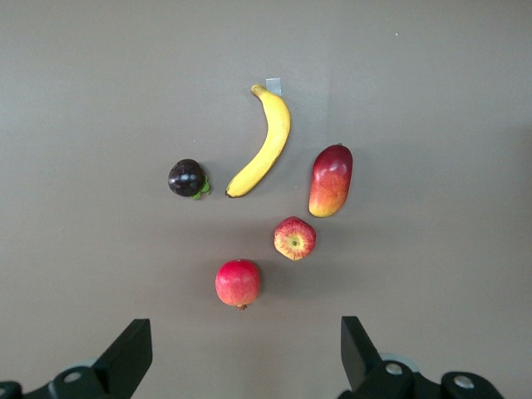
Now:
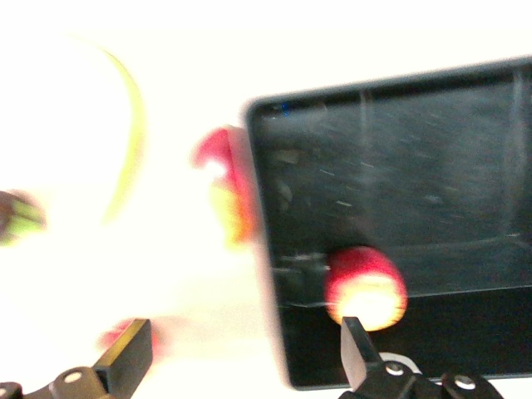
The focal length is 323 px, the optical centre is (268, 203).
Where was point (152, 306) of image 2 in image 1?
[257, 251]
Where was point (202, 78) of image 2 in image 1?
[324, 119]
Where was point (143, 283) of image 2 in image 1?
[256, 234]
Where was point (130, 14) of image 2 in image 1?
[295, 82]
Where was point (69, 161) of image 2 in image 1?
[236, 151]
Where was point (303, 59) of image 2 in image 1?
[378, 118]
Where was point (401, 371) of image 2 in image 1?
on the gripper
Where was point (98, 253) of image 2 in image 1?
[234, 210]
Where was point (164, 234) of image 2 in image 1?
[279, 203]
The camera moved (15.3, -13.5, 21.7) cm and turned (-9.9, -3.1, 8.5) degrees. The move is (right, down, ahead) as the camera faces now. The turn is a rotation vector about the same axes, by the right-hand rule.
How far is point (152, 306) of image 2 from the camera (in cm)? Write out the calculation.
In image 1: (257, 251)
Lens distortion: small
Corrected for the turn = (257, 251) rotated by (9.9, 3.1, -8.5) degrees = (278, 195)
Parallax in x = 278 - 152 = 126 px
Pixels from centre = 278 - 268 = 10 px
Depth = (focal length · move right - pixels from centre · move ahead) / parallax = (323 · 15.3 - 10 · 21.7) / 126 = (4941.9 - 217) / 126 = 4724.9 / 126 = 37.5 cm
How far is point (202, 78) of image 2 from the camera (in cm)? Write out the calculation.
In image 1: (324, 119)
Lens distortion: small
Corrected for the turn = (324, 119) rotated by (9.9, 3.1, -8.5) degrees = (328, 45)
Parallax in x = 328 - 202 = 126 px
Pixels from centre = 328 - 268 = 60 px
Depth = (focal length · move right - pixels from centre · move ahead) / parallax = (323 · 15.3 - 60 · 21.7) / 126 = (4941.9 - 1302) / 126 = 3639.9 / 126 = 28.9 cm
